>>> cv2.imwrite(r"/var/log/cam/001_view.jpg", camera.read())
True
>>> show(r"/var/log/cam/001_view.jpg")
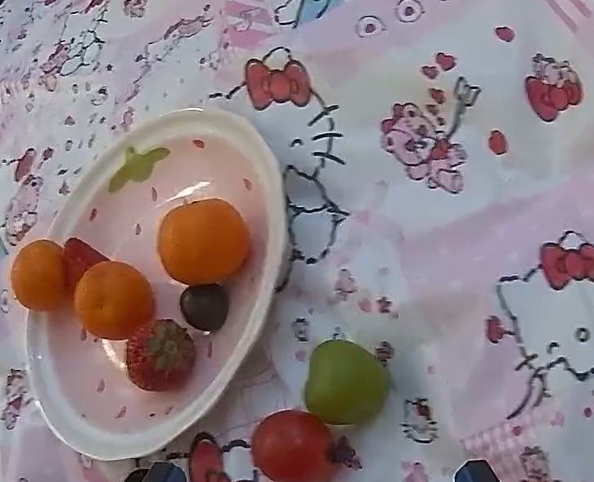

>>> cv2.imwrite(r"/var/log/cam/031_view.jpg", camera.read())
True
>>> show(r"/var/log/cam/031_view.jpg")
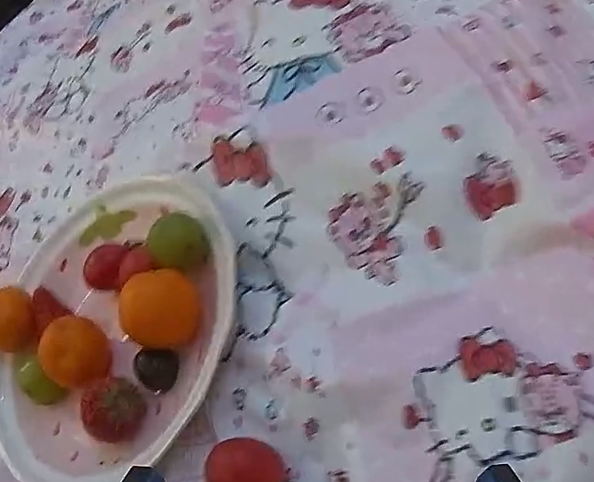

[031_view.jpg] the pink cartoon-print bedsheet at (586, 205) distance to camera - 184 mm
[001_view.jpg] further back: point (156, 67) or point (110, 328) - Point (156, 67)
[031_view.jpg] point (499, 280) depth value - 193 mm
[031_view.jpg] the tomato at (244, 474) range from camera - 185 mm
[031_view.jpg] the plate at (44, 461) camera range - 250 mm
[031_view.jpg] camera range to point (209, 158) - 304 mm
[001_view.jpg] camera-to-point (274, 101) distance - 268 mm
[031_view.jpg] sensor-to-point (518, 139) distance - 214 mm
